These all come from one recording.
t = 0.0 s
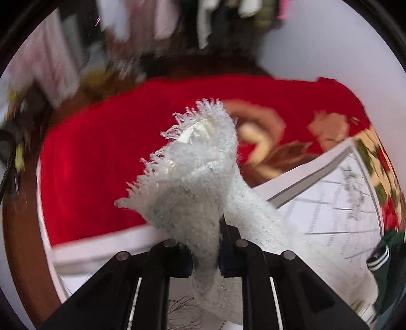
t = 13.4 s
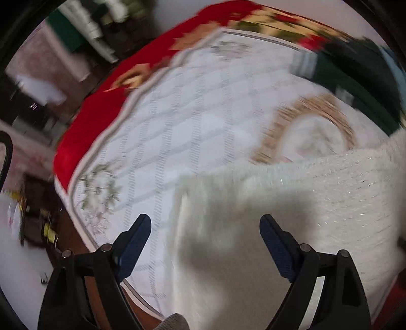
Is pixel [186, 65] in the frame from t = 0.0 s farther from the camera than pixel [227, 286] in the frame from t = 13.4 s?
yes
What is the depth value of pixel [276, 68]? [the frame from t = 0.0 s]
1089 mm
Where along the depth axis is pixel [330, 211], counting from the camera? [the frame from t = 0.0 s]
196 mm
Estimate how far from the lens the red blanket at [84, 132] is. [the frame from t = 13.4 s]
354 mm
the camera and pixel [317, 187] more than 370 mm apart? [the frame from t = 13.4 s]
no
